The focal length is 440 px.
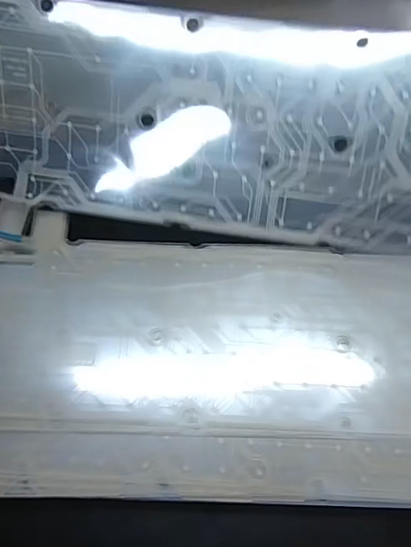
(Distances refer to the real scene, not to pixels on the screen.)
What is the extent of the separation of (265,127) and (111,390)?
7.70 inches

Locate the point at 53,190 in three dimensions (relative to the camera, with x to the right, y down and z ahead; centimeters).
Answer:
(-10.2, -5.1, 32.8)

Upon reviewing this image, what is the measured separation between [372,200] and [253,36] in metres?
0.12

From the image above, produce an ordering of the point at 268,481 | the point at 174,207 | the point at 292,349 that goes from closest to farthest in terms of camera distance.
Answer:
the point at 268,481 < the point at 292,349 < the point at 174,207

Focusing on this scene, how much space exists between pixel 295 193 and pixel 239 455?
175mm

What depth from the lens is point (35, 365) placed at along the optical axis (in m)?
0.29

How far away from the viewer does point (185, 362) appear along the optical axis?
286 mm

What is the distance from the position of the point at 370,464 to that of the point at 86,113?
0.965ft

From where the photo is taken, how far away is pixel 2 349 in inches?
11.82

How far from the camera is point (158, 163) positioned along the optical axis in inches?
12.38

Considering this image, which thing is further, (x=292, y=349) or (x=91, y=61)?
(x=91, y=61)

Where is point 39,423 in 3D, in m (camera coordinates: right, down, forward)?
(-0.108, 0.100, 0.279)

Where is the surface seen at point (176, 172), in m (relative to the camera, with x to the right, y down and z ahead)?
(-0.017, -0.061, 0.313)

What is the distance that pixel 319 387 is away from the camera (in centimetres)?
27.0

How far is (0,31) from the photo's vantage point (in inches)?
12.80

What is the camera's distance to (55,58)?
0.32 meters

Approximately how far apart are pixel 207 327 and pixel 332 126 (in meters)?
0.15

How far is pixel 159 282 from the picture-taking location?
0.31 m

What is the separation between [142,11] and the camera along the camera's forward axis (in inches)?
12.23

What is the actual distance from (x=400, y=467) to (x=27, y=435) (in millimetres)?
242

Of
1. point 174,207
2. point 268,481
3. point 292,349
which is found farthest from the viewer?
point 174,207

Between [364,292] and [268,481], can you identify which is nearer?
[268,481]
